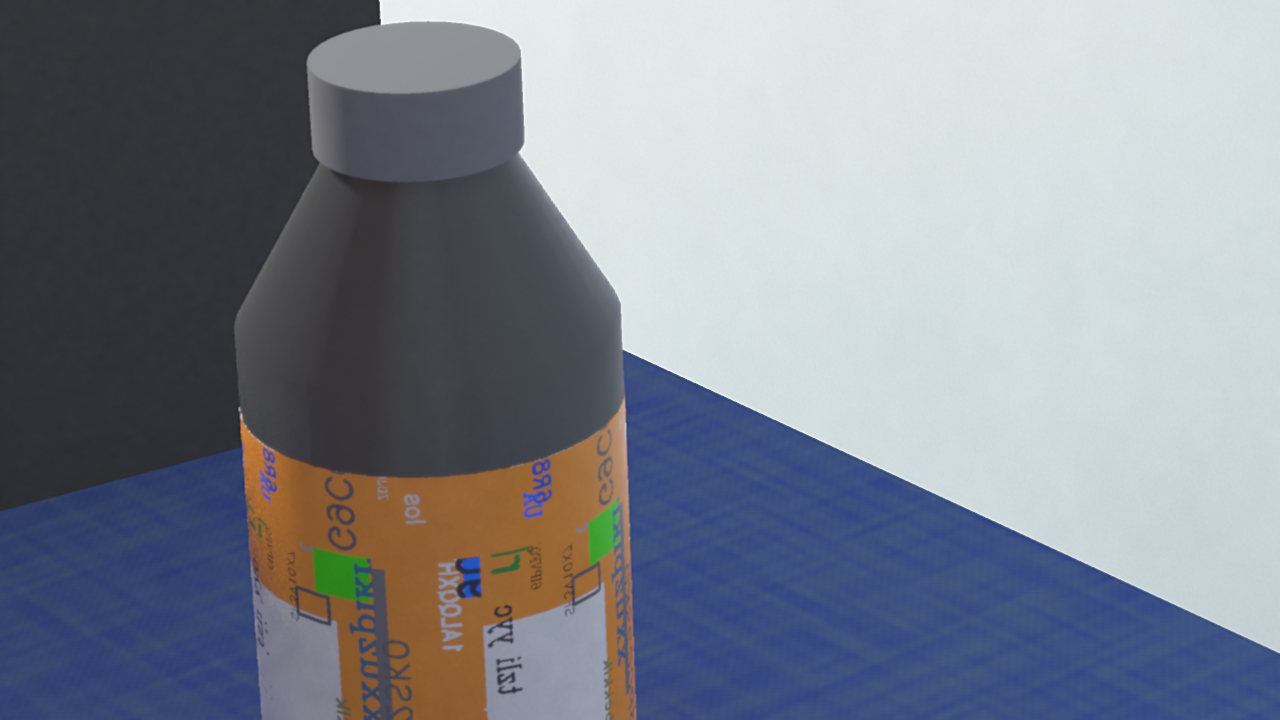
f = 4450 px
Query: What distance is the bottle at 433,410 from the camera at?
Result: 61.5 cm.
Query: Would you say pixel 610,478 is behind pixel 224,343, depth-wise, from the camera's view? Reply YES or NO.
Result: NO.
Query: farther from camera: pixel 943,23 or pixel 297,353?
Result: Pixel 943,23.
Query: What depth does the camera see pixel 1259,357 at?
Result: 101.0 cm.
Query: Which is at less depth: pixel 722,464 or pixel 295,217?
Result: Pixel 295,217.
Query: Quick check: how far is pixel 1259,357 from pixel 943,23?
Result: 11.8 cm.
